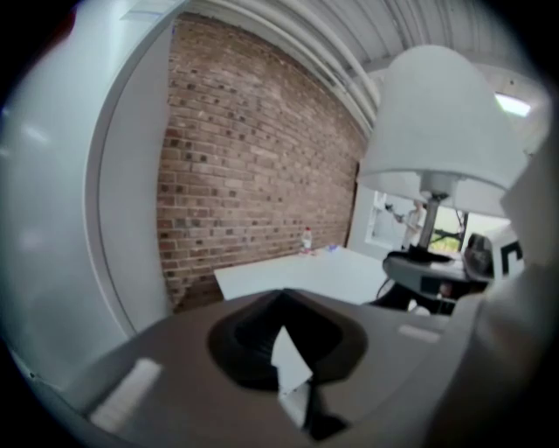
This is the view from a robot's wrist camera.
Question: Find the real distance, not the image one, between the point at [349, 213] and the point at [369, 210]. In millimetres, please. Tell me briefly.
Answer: The point at [369, 210] lies at a distance from the point at [349, 213] of about 290 millimetres.

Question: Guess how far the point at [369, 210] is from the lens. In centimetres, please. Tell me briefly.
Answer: From the viewpoint of this photo, the point at [369, 210] is 151.8 centimetres away.

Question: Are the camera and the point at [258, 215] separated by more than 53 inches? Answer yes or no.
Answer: No.

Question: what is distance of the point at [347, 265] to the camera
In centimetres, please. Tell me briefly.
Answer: The estimated depth of the point at [347, 265] from the camera is 87.4 centimetres.

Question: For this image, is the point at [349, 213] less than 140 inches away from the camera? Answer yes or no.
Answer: Yes.

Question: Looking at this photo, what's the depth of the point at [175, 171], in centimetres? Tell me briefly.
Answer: The estimated depth of the point at [175, 171] from the camera is 52.6 centimetres.

